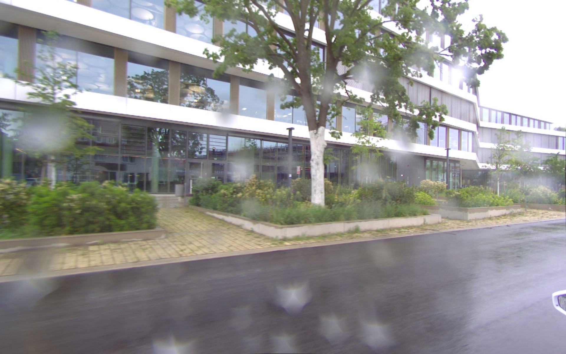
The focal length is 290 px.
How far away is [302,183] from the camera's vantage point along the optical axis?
14.1 meters

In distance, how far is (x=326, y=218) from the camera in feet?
26.9

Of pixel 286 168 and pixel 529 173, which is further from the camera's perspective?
pixel 529 173

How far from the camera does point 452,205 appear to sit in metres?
12.9

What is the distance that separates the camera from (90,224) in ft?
20.9

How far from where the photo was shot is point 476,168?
65.1 metres

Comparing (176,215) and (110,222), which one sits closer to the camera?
(110,222)

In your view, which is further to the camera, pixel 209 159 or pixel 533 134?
pixel 533 134

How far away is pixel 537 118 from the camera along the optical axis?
240 ft

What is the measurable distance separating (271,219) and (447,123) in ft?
135

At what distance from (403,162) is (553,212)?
22976 millimetres

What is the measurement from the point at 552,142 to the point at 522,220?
81.0 m

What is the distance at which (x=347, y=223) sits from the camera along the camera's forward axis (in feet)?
27.4

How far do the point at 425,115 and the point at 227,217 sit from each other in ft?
27.6

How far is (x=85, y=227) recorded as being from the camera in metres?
6.37

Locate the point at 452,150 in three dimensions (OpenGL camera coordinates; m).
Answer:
(23.79, 3.88, -41.19)

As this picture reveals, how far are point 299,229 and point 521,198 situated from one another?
19.9m

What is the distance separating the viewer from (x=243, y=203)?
9936 millimetres

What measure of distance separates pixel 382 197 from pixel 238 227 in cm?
551

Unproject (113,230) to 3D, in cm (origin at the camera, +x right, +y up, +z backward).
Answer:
(-385, -110, -650)

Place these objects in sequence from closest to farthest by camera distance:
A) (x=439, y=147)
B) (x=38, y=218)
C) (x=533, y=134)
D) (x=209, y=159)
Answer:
1. (x=38, y=218)
2. (x=209, y=159)
3. (x=439, y=147)
4. (x=533, y=134)

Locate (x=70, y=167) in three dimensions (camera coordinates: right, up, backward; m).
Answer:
(-13.41, 0.71, -18.16)

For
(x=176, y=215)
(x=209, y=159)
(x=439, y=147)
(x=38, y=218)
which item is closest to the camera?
(x=38, y=218)
